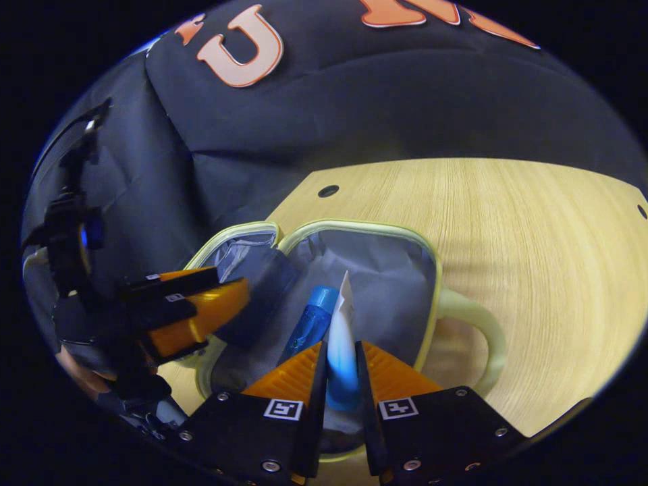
distance from camera to point 364,117: 397 mm
distance from point 182,374 to the case at 427,247: 435 mm
farther from lens, the case at 427,247 or point 370,210: point 370,210
greater camera distance (point 418,291, point 427,150): point 427,150
distance camera to point 233,340: 247 mm
point 364,117 to point 238,254 dist: 423 mm
